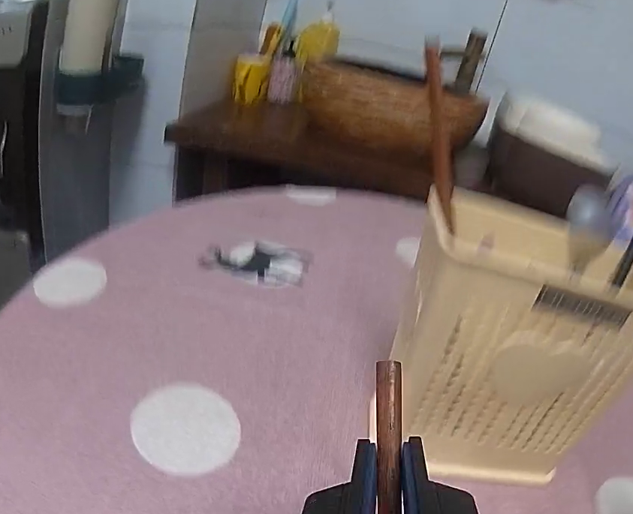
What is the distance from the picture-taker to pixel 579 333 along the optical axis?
0.636 feet

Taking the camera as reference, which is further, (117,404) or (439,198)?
(117,404)

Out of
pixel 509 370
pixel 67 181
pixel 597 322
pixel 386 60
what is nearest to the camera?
pixel 597 322

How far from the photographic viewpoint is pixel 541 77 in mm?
1052

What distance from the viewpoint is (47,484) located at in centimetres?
20.8

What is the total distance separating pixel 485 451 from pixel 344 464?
88mm

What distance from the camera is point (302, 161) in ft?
2.655

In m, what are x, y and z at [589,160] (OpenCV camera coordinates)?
(0.451, -0.183, 0.673)

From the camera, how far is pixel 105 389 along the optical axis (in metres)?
0.279

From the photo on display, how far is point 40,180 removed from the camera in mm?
716

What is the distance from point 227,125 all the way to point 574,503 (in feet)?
2.697

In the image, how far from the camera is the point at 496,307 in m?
0.193

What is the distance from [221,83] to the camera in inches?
39.99

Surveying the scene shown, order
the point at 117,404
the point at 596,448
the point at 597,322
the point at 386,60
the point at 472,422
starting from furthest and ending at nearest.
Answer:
the point at 386,60 > the point at 596,448 > the point at 117,404 > the point at 472,422 > the point at 597,322

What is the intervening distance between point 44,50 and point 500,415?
79.2 cm

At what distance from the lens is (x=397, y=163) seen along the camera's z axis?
0.808 metres

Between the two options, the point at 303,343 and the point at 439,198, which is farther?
the point at 303,343

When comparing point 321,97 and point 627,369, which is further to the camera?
point 321,97

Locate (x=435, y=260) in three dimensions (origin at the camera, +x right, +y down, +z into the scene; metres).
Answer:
(0.052, 0.001, 0.198)

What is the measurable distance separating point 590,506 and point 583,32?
46.25 inches

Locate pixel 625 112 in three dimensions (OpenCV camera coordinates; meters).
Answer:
(0.822, -0.442, 1.029)

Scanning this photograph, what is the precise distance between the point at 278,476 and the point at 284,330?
0.136 meters

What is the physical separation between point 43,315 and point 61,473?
0.153m
